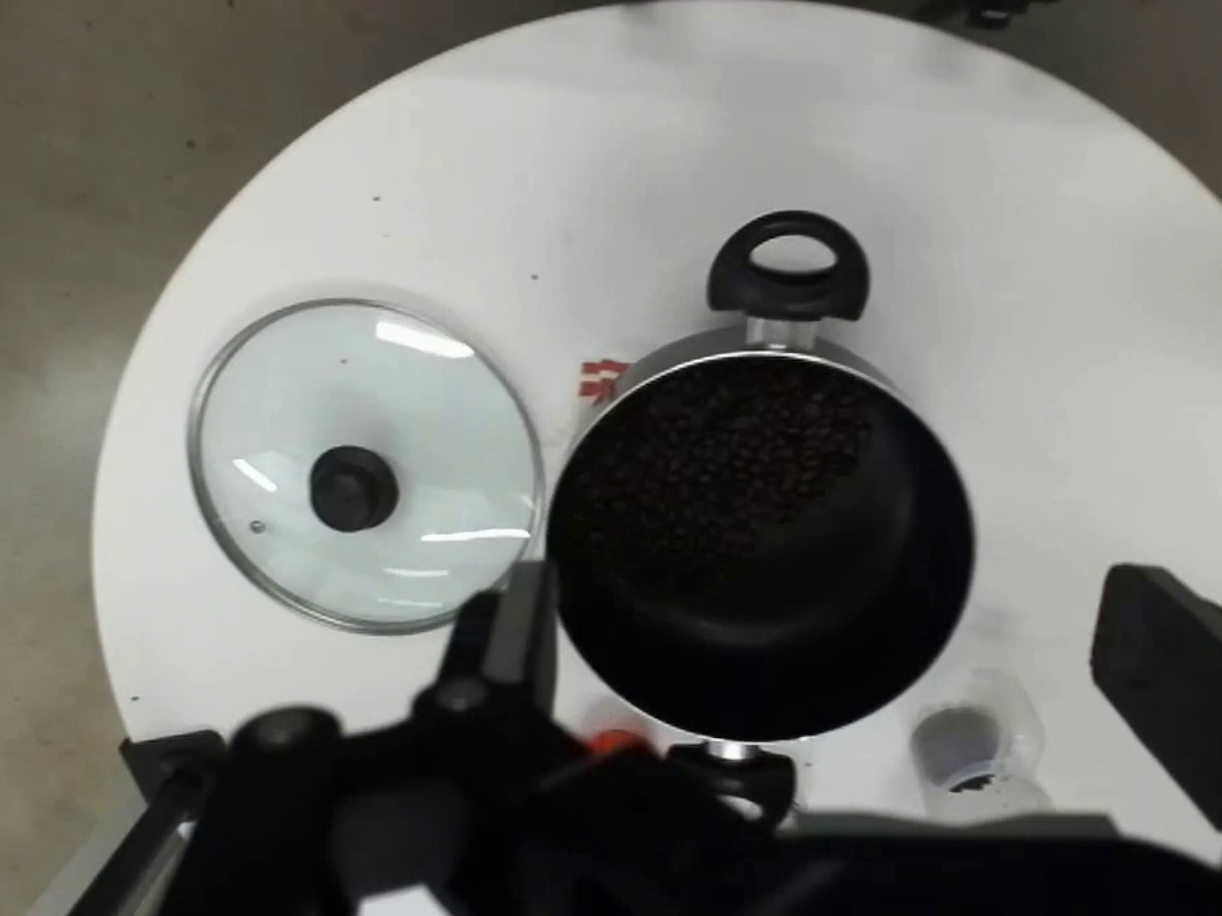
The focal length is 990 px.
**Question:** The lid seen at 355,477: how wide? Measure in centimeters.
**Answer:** About 24 centimeters.

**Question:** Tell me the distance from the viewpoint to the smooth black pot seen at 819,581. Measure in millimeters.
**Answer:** About 661 millimeters.

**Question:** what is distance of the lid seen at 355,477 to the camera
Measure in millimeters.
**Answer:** About 629 millimeters.

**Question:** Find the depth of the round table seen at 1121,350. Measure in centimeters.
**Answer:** About 62 centimeters.

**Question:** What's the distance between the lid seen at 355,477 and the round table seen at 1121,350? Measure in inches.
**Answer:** About 19 inches.

